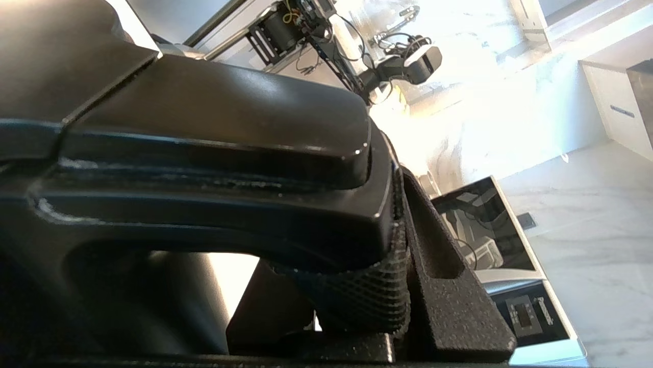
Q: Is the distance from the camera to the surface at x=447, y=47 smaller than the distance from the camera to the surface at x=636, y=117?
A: No.
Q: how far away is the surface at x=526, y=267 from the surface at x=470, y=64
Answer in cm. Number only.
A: 142.4
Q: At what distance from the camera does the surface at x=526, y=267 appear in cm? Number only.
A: 47.8
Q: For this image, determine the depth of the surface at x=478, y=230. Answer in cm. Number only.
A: 60.7
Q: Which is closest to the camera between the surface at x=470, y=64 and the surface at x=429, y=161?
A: surface at x=429, y=161
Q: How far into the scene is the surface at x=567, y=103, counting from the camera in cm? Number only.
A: 115.1
